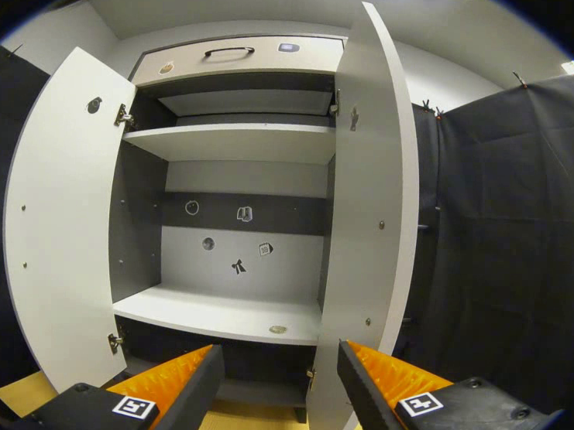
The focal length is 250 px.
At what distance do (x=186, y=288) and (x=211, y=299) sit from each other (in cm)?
12.0

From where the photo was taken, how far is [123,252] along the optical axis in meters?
0.501

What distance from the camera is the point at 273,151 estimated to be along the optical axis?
1.949ft

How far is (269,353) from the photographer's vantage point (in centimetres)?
59.0

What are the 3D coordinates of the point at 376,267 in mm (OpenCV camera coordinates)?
(80, 51, 204)

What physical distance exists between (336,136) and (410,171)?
0.301 metres

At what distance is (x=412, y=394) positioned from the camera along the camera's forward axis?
0.220 feet

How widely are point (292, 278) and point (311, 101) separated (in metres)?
0.566

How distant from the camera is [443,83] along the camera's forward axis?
118.4 cm

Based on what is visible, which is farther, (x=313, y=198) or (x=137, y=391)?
(x=313, y=198)

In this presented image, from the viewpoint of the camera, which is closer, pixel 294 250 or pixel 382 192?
pixel 382 192

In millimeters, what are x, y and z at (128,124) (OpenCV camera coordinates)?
(-365, -255, 463)

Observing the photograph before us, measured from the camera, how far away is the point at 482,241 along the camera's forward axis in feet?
2.531

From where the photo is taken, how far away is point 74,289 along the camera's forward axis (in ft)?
1.029

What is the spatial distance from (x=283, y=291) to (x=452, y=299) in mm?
776

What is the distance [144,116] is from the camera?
0.520 m

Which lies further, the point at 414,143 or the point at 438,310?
the point at 438,310
